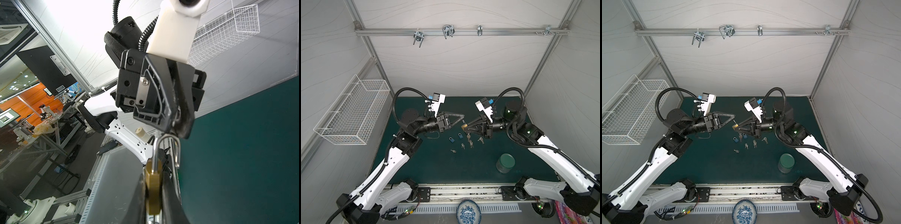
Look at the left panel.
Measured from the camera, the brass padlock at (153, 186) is 7.9 centimeters away.
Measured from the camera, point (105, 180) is 73.6 centimeters away.
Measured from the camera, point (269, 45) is 55.0 centimeters away.
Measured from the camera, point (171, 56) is 13.3 centimeters away.
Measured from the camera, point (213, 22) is 51.5 centimeters away.
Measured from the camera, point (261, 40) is 54.3 centimeters away.
